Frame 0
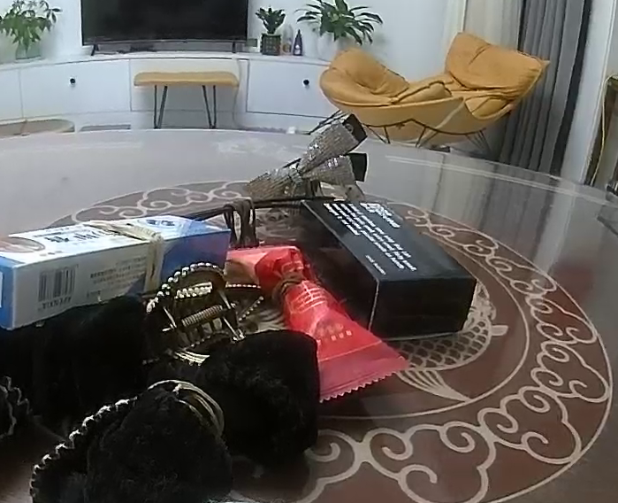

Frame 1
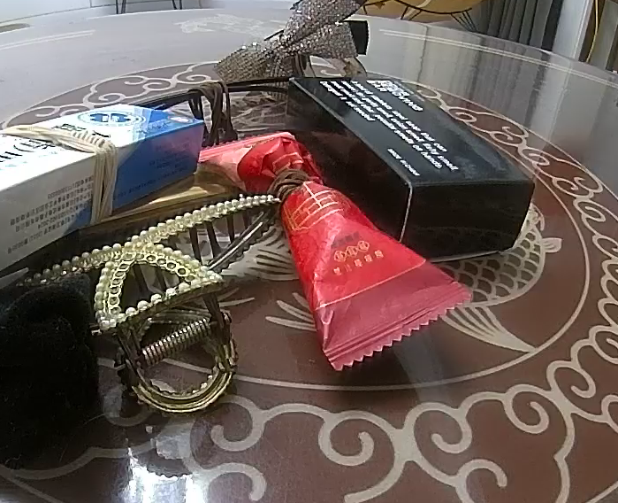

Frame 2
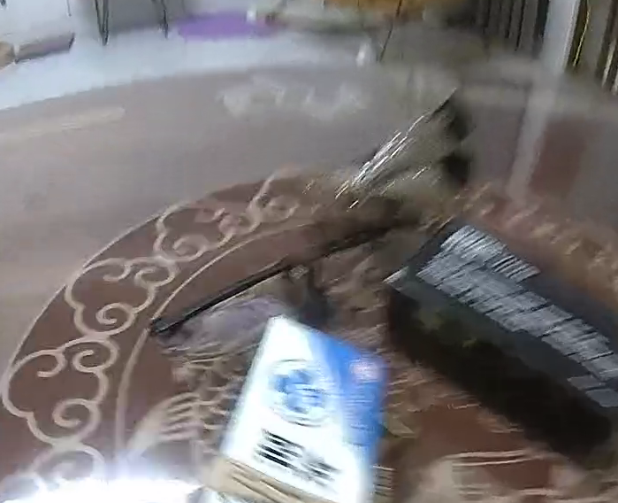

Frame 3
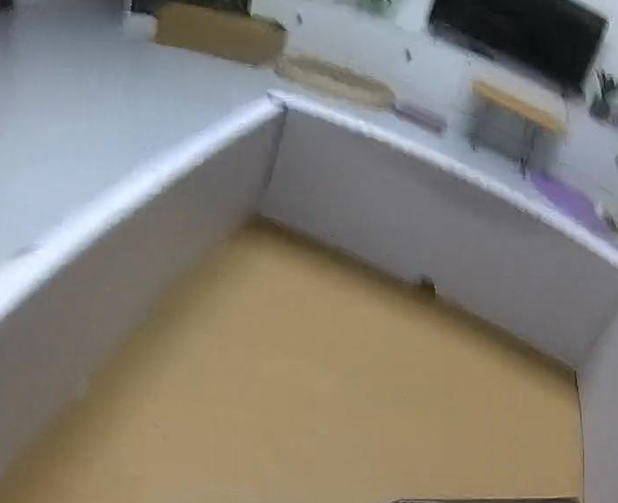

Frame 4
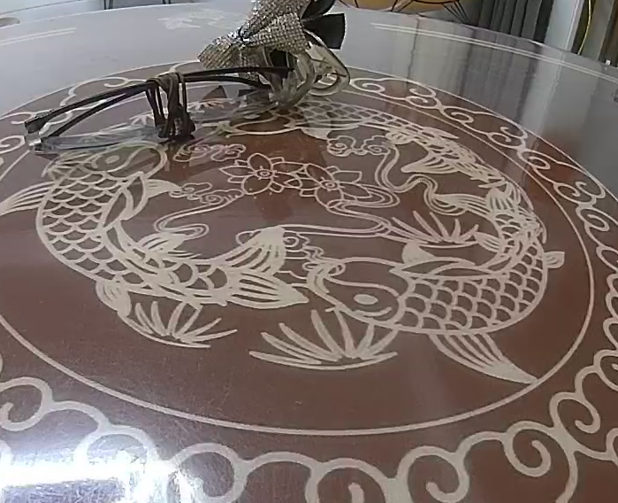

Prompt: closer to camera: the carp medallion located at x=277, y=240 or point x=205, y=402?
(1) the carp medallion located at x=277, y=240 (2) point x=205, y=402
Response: (2)

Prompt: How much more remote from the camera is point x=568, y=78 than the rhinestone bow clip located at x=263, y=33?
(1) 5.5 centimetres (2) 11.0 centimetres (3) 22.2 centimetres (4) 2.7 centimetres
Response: (3)

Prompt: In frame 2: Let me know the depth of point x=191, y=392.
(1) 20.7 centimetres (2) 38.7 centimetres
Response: (1)

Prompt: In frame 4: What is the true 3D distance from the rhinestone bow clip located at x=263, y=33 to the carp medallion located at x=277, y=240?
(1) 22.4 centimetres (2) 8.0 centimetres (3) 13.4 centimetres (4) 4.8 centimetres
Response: (3)

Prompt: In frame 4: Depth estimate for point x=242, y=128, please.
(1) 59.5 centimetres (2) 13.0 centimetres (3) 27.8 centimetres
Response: (3)

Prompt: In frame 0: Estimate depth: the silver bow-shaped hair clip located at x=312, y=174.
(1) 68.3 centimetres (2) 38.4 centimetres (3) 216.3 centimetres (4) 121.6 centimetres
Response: (2)

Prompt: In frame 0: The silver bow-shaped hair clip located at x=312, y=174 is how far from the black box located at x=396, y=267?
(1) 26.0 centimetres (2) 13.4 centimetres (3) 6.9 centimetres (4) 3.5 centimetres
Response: (2)

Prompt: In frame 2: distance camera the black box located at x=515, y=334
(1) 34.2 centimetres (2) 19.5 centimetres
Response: (2)

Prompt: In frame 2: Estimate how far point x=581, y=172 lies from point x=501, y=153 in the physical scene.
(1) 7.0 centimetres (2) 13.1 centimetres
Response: (1)

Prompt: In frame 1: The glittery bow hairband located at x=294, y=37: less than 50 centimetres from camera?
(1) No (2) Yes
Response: (2)

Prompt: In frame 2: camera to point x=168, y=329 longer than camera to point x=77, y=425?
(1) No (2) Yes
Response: (2)

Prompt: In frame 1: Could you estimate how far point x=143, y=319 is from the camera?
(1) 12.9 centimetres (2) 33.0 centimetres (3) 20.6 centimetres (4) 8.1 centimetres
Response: (1)

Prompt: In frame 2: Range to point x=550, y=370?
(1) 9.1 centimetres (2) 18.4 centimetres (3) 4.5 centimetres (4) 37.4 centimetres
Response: (2)

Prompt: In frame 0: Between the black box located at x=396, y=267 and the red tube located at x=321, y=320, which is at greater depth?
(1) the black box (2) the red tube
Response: (1)

